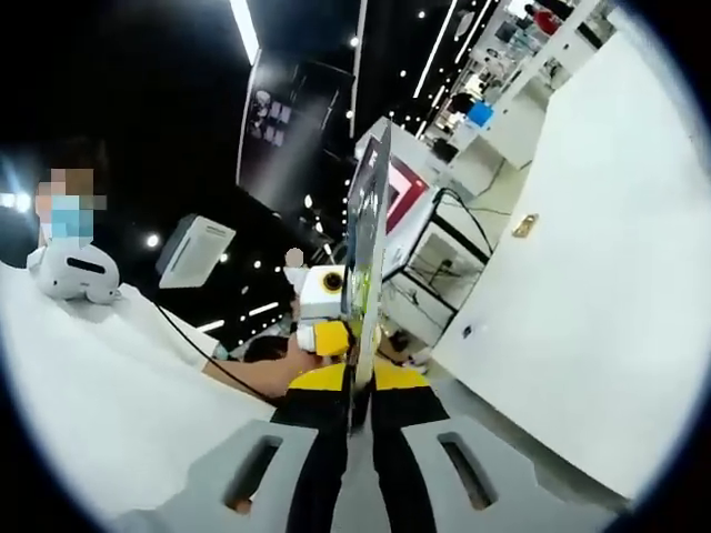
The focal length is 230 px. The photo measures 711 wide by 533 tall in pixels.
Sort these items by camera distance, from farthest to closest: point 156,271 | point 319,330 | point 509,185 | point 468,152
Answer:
1. point 468,152
2. point 509,185
3. point 156,271
4. point 319,330

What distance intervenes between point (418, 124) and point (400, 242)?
5.457 m

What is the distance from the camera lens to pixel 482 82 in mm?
3554

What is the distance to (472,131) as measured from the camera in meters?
2.634

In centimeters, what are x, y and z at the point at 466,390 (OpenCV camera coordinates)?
(15.8, 18.8, 27.9)

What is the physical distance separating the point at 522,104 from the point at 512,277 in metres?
2.583

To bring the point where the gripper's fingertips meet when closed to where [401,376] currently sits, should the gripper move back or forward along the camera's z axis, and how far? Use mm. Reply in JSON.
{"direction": "back", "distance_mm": 41}

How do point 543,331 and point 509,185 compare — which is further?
point 509,185

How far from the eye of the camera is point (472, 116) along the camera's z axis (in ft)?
7.641

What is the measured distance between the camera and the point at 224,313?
14.416 ft

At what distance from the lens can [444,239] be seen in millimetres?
1936

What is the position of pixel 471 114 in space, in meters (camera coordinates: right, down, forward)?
(1.470, -1.893, 2.331)

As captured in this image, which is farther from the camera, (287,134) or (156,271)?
(156,271)

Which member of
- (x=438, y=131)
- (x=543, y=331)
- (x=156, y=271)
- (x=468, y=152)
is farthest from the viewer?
(x=438, y=131)

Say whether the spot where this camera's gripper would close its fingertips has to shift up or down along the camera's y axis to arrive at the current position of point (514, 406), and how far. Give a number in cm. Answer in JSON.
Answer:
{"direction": "down", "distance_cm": 10.4}

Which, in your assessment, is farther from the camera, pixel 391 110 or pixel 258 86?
pixel 391 110

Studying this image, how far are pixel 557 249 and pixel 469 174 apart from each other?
359.1 centimetres

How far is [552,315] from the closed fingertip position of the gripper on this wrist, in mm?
246

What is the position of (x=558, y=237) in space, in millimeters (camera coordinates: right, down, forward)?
(325, -40, 276)

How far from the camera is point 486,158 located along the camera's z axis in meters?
3.141

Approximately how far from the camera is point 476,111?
2261 millimetres

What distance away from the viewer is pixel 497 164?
123.65 inches

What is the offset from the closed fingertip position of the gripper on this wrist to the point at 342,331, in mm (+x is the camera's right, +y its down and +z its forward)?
(-21, -7, 29)

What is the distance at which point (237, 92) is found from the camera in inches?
64.78

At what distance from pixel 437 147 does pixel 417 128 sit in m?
2.010

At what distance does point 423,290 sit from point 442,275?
66.8 cm

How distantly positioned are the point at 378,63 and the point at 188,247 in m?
4.062
